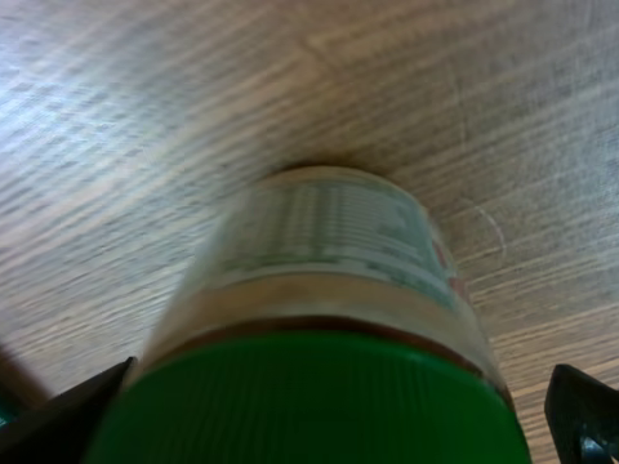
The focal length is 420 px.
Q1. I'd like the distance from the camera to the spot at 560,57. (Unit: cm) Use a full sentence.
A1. In camera coordinates, the spot at 560,57 has a depth of 9.1 centimeters.

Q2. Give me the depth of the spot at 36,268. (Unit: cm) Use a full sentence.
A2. The camera sees the spot at 36,268 at a depth of 13.1 centimeters.

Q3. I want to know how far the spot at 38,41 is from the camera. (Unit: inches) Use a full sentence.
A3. From the viewpoint of this photo, the spot at 38,41 is 3.9 inches away.

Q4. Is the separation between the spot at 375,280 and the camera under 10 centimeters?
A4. Yes

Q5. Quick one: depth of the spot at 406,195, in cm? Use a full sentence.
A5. From the viewpoint of this photo, the spot at 406,195 is 10.6 centimeters away.

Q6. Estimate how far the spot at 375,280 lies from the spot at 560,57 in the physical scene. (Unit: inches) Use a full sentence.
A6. The real-world distance between the spot at 560,57 and the spot at 375,280 is approximately 2.8 inches.

